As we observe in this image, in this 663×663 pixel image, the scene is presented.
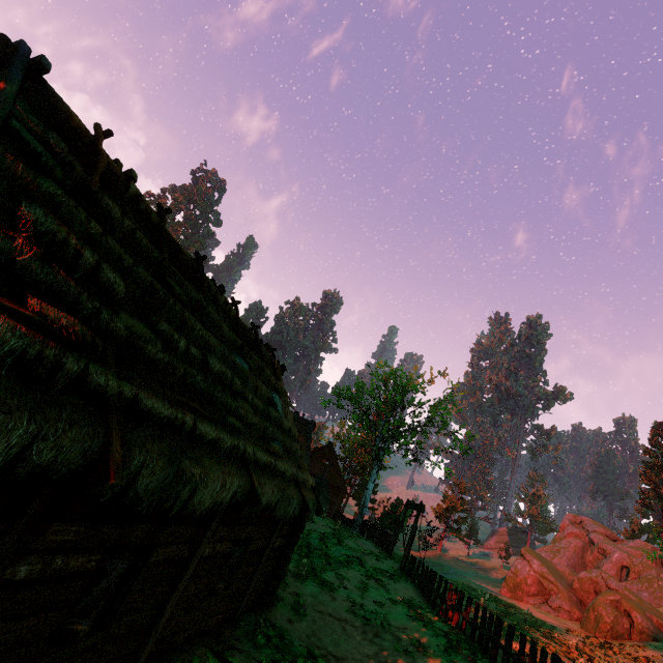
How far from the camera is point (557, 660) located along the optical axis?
9.11 m

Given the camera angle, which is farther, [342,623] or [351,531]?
[351,531]

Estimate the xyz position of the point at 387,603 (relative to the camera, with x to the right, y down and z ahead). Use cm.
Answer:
(240, 1154, 1406)

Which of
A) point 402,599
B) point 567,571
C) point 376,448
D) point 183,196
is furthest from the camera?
point 183,196

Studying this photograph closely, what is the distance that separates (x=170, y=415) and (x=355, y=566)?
17.4 m

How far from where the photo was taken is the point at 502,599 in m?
30.1

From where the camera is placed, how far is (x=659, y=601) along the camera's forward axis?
31922 mm

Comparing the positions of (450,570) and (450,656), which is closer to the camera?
(450,656)

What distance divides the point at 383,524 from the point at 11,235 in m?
32.0

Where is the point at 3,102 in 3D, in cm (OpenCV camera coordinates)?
(-448, -313, 453)

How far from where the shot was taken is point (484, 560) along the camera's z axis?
50.8 meters

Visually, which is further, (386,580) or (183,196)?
(183,196)

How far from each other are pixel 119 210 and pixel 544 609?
145ft

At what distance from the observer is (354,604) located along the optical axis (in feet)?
43.6

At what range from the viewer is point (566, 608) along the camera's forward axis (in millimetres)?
29922

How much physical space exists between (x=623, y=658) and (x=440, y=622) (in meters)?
19.2

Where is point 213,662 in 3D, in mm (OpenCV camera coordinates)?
(-2505, 7051, 7062)

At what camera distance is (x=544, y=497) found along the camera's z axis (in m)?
63.6

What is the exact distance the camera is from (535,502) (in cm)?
6338

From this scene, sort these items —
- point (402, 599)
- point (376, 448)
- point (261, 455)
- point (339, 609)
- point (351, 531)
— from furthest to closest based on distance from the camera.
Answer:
point (376, 448), point (351, 531), point (402, 599), point (339, 609), point (261, 455)

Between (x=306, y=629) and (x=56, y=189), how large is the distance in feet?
44.7

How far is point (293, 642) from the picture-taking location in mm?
9625

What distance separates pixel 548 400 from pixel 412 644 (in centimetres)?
8498
